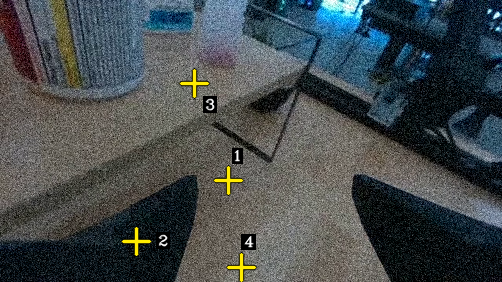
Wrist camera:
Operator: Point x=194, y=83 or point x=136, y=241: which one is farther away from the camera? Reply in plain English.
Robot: I think point x=194, y=83.
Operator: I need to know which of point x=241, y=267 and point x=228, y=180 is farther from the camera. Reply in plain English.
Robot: It's point x=228, y=180.
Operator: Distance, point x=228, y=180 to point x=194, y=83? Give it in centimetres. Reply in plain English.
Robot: ~16.3 centimetres
